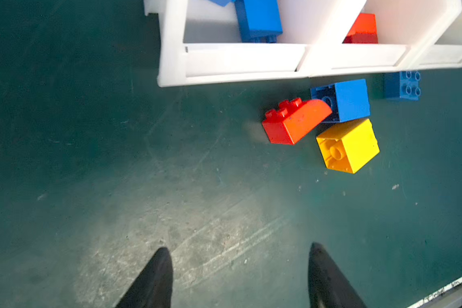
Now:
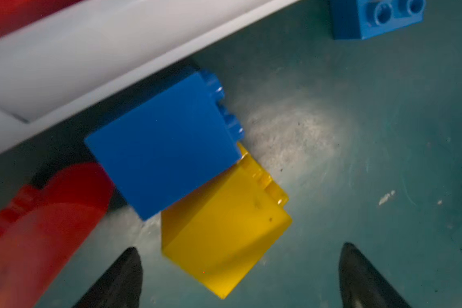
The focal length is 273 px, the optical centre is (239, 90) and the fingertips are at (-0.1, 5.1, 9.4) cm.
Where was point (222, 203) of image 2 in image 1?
[362, 129]
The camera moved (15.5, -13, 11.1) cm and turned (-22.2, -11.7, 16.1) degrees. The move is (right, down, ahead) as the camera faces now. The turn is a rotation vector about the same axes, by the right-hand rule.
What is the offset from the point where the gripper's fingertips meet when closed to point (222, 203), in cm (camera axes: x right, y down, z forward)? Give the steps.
In image 1: (362, 129)
Lens distortion: small
Without the rotation = (362, 129) rotated by (22.2, 11.7, -16.1) degrees = (436, -31)
Disparity in y = -31 − 203 = -234 px
Pixels from centre = -31 − 90 = -121 px
Depth = (focal length × move down − pixels from centre × move ahead) / disparity = (273 × (-13) − (-121) × 11.1) / (-234) = (-3549 − (-1343.1)) / (-234) = -2205.9 / (-234) = 9.4 cm
Right of the camera ≈ -0.6 cm
Down from the camera ≈ 3.7 cm
From the fingertips = (right, down, depth) − fingertips = (-0.6, 3.7, 9.4) − (-0.1, 5.1, 9.4) = (-0.5, -1.4, 0.0) cm
Would closing now pinch that exact spot? maybe
